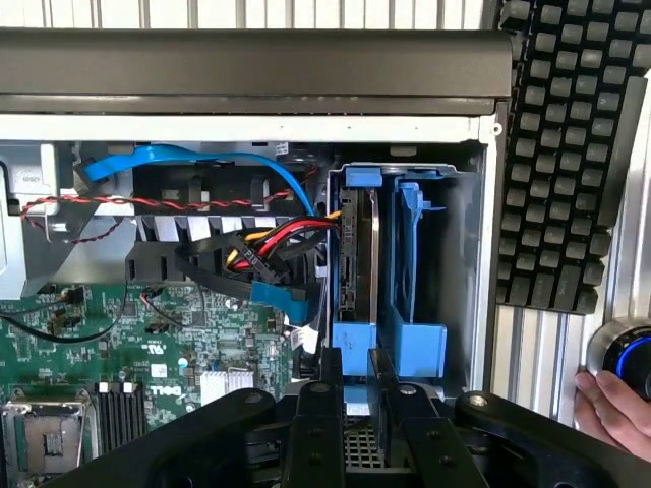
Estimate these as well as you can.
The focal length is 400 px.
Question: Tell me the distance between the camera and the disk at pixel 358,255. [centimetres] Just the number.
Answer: 19.4

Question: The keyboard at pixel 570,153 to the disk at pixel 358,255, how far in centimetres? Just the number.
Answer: 22.0

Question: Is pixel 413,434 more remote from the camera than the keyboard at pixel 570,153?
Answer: no

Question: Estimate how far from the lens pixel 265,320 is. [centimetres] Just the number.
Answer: 33.8

